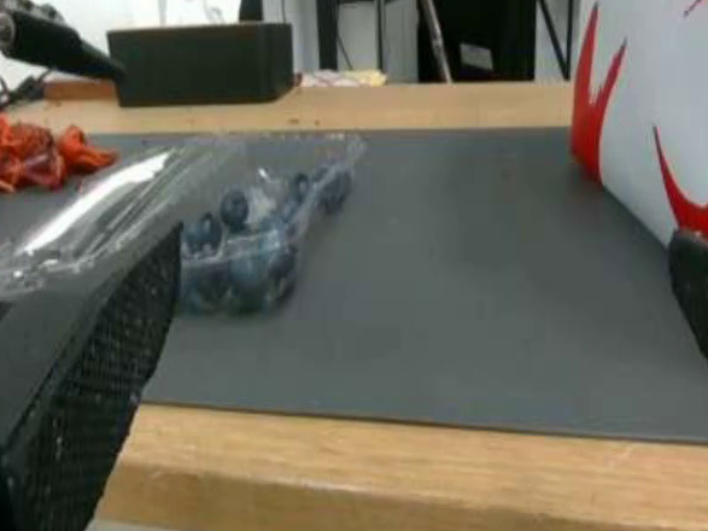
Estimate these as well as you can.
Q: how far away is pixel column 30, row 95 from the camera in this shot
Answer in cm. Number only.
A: 87
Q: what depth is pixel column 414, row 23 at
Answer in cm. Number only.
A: 255
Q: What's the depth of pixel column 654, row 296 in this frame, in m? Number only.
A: 0.29
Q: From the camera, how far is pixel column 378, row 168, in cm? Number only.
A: 49
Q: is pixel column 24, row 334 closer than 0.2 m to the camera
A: yes
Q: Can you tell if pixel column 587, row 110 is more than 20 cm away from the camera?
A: yes
